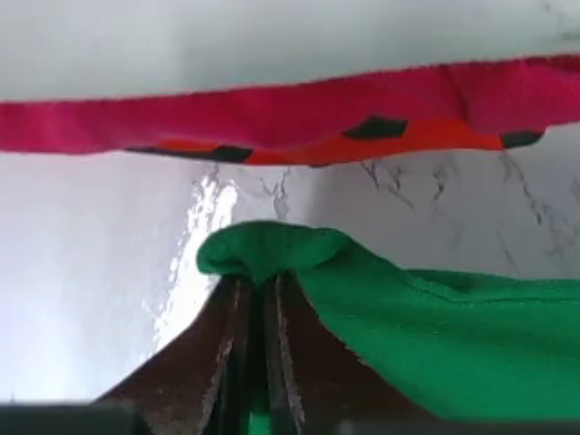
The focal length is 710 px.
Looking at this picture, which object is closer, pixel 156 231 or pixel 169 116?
pixel 169 116

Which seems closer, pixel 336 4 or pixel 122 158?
pixel 336 4

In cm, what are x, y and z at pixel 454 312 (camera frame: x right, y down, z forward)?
(4.5, 2.6, 19.6)

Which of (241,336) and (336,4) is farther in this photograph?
(241,336)

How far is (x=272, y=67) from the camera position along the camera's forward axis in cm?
8.2

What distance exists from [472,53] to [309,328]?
47 mm

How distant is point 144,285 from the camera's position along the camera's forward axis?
0.230m

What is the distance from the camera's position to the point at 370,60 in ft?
0.272

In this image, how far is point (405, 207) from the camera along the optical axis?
22.2 centimetres

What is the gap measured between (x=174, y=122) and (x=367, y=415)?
6.2 cm

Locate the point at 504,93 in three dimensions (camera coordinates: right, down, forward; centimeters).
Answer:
(3.2, -1.9, 10.6)

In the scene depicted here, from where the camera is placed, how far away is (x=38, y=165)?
227 millimetres

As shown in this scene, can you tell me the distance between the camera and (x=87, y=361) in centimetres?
23.4

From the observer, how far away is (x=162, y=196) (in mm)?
226

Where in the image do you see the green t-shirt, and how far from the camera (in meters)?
[564,338], 0.204 meters

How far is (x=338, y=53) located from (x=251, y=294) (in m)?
0.070

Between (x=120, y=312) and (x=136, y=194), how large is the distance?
0.039m

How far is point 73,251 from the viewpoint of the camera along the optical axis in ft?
0.754
